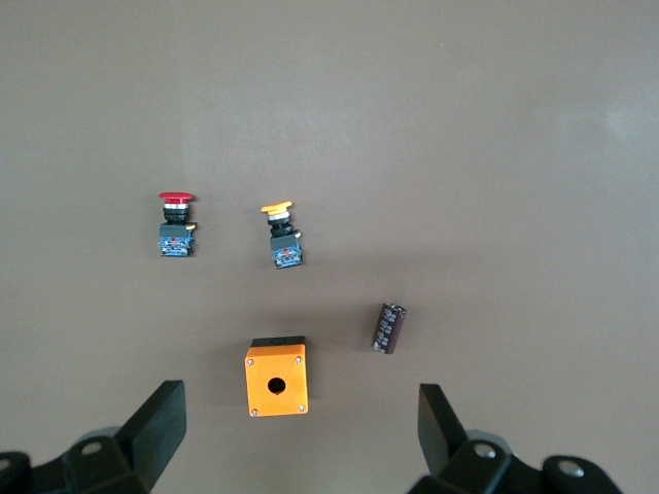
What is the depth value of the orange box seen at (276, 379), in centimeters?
Its depth is about 50.3 cm.
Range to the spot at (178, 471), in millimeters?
Its depth is about 563 mm.
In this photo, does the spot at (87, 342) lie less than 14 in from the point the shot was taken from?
no
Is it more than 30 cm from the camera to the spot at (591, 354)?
yes
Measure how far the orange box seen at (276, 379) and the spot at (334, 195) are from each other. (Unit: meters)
About 0.245 m, straight-line.
